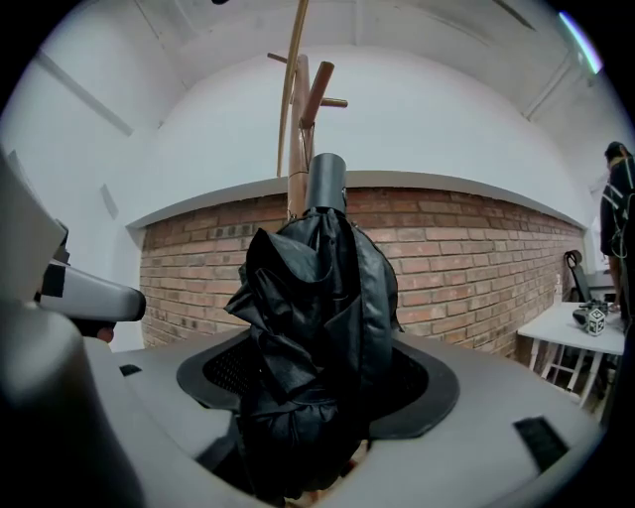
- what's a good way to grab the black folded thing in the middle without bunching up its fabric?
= by the grey cylinder on top
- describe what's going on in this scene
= a black, folded fabric item with a grey cylindrical top is right in front of the camera, with a wooden stand with pegs behind it. the room has white upper walls and a brick lower section. off to the right, a person in dark clothes stands near a white table with some stuff on it.
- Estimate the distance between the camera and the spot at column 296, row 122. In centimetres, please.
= 15.9
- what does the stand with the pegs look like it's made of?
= wood
